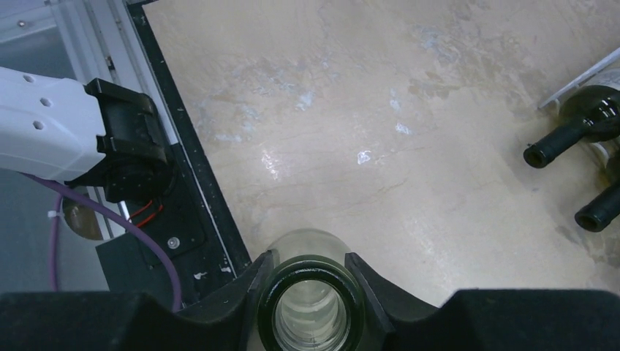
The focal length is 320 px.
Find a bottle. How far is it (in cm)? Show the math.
Pixel: (588, 111)
Endpoints: (563, 104), (596, 141)
Size in the image = √((596 - 563)² + (141 - 104)²) = 50 px
Actual size ≈ 6.0 cm
Distance = focal length · actual size / size in the image = 320 · 6.0 / 50 = 38.4 cm
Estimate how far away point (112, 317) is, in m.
0.032
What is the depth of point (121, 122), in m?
0.258
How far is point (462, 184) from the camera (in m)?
0.412
